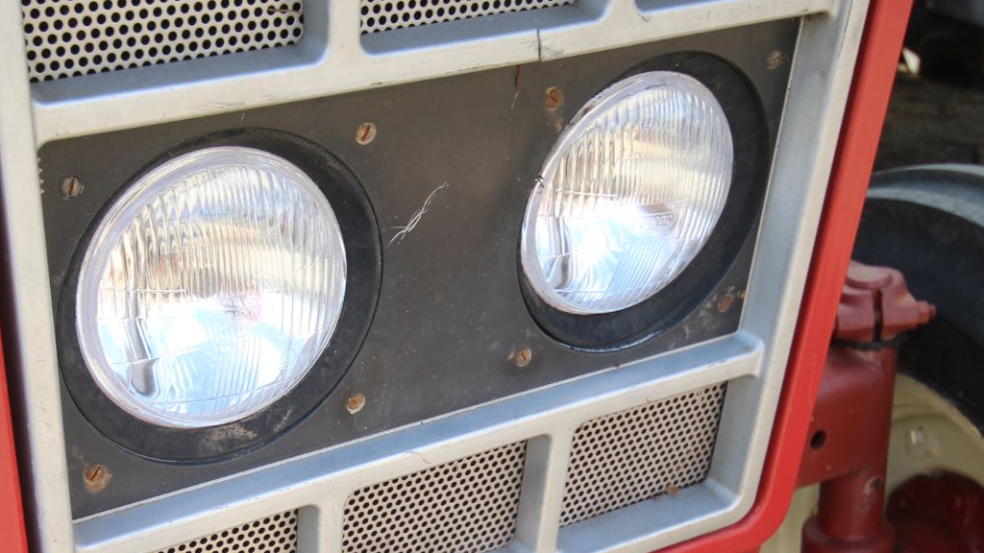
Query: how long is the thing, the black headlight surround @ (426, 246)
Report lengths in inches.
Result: Best guess, 18.2 in.
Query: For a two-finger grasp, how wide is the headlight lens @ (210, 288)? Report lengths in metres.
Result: Around 0.158 m across.
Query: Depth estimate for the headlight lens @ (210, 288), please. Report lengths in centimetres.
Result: The headlight lens @ (210, 288) sits about 115.7 cm away.
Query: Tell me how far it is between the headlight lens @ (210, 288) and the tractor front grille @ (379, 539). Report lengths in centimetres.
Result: Best guess: 21.7 cm.
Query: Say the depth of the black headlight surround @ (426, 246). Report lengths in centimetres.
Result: Depth: 120.9 cm.
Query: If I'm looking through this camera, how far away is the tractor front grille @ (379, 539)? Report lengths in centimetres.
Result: Its depth is about 130.3 cm.
